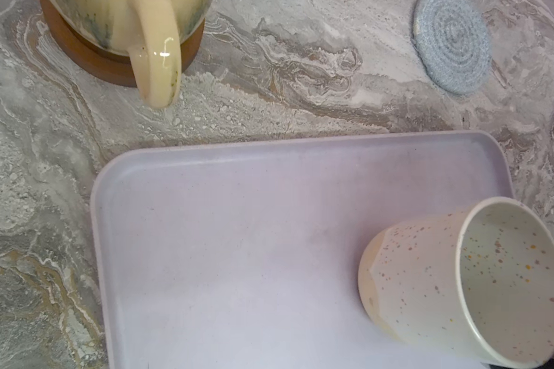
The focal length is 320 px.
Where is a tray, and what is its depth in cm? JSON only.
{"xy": [233, 231], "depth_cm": 23.1}
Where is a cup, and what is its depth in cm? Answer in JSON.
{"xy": [478, 264], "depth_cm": 23.3}
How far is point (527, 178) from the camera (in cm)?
34.6
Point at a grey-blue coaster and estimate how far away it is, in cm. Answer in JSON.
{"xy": [450, 27], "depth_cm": 32.9}
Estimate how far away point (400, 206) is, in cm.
28.2
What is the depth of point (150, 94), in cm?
16.3
